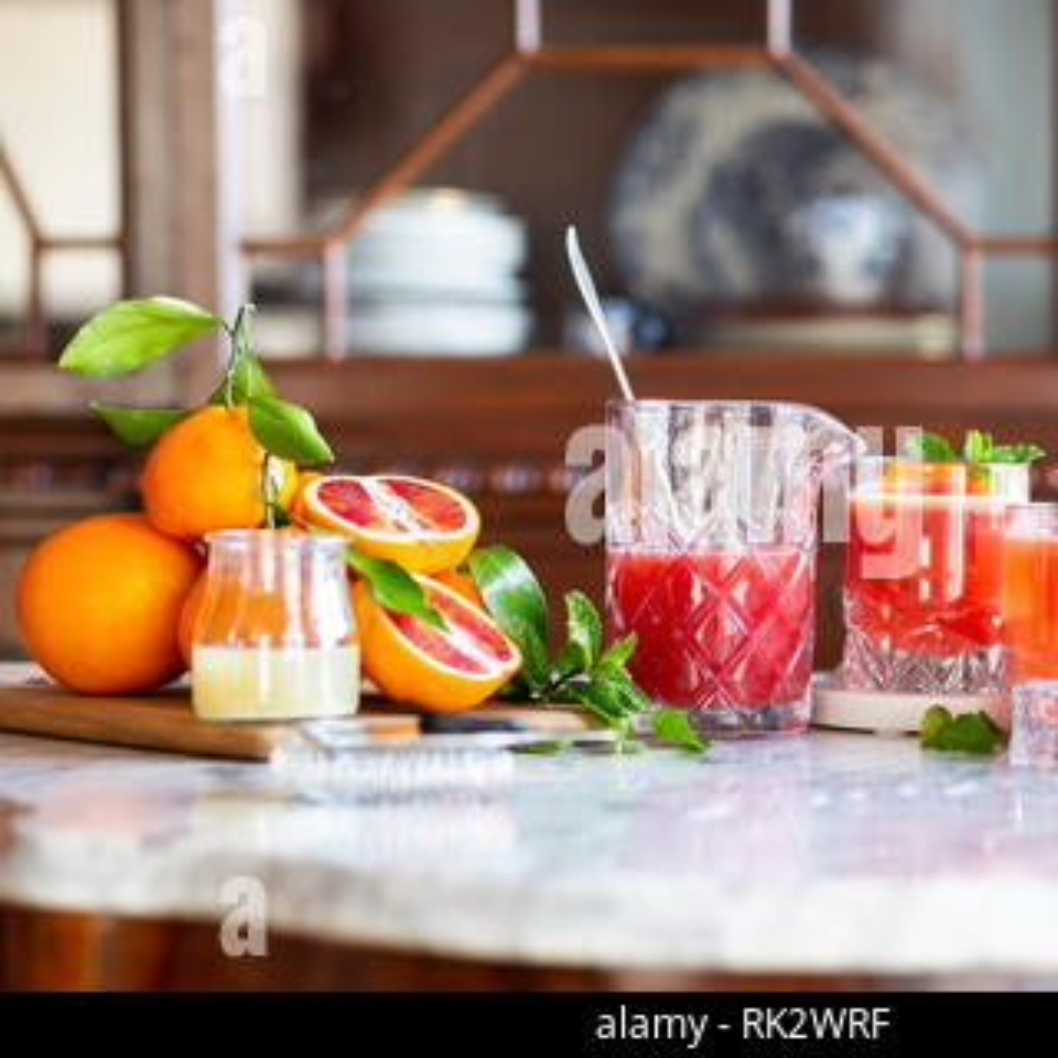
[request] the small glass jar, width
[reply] 0.08 meters
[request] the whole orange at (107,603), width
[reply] 0.08 meters
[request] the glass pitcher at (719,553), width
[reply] 0.09 meters
